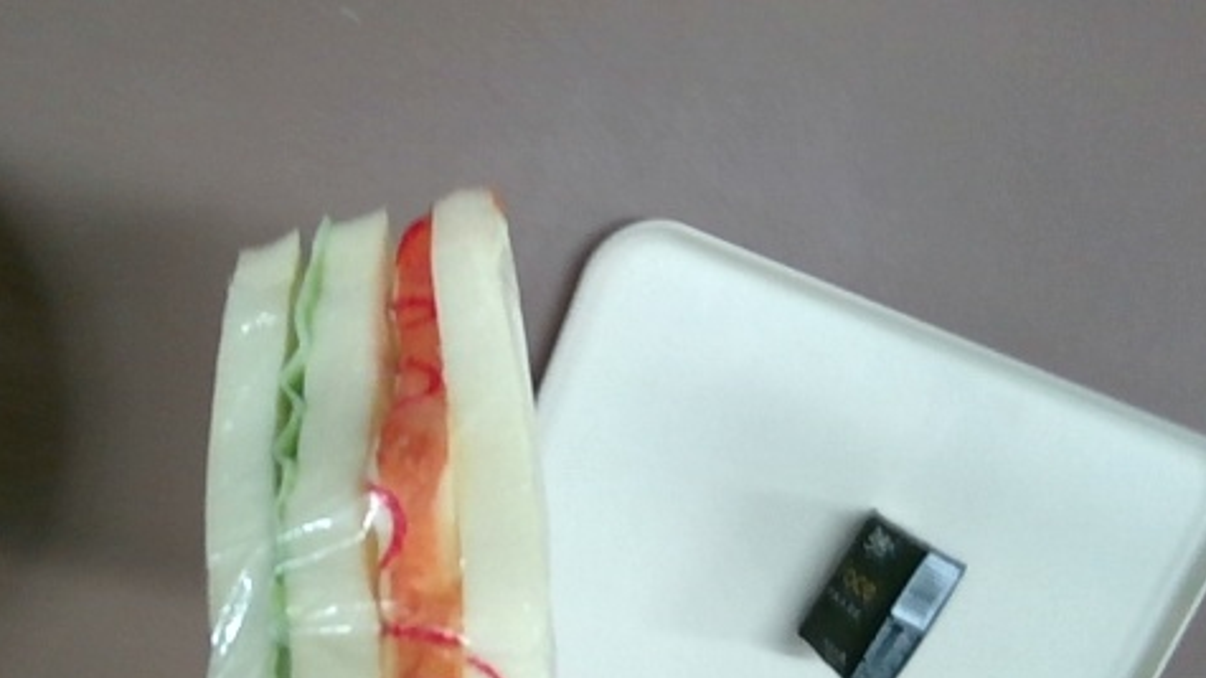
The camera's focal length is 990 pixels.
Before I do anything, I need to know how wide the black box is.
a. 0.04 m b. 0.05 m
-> b
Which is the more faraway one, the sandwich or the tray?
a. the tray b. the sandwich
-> a
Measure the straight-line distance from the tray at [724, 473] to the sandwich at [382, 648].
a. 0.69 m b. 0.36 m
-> b
